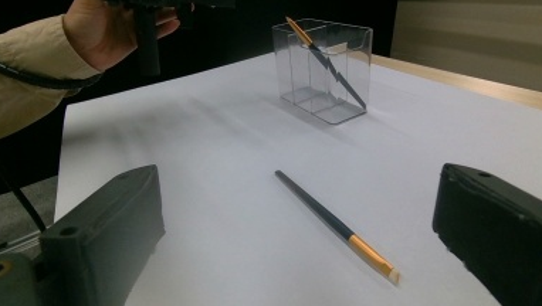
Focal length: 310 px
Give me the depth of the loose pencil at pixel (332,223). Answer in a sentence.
The loose pencil at pixel (332,223) appears at a camera distance of 23.3cm.
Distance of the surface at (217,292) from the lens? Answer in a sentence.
The camera is separated from the surface at (217,292) by 20.1cm.
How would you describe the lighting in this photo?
Rather dim, with soft shadows
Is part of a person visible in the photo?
Yes, a hand and forearm
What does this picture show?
A slim brush with a dark handle lies on a white tabletop between two dark gripper fingers, with a clear divided holder containing a similar item behind it and a person's hand at the upper left.
